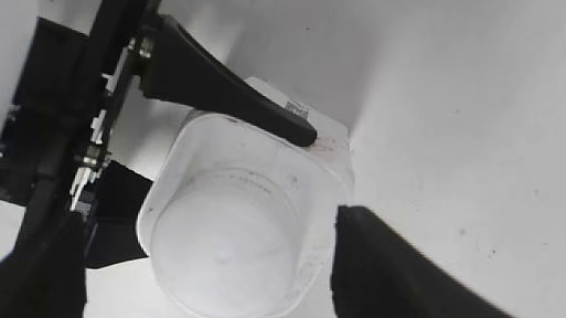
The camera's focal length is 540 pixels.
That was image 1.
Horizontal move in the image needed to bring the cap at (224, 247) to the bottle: right.
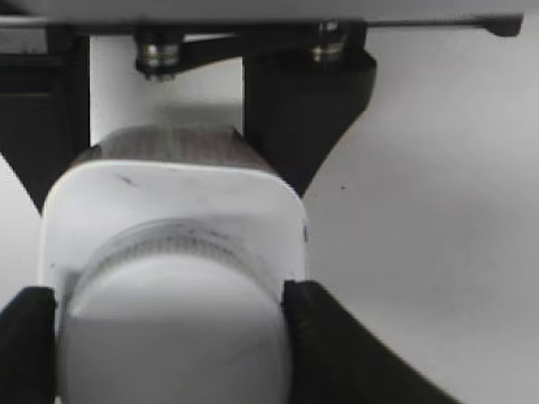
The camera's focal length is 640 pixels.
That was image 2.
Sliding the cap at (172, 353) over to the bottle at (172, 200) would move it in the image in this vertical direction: up.
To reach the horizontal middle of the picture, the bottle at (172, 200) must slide right.
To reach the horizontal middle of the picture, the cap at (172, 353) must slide right.
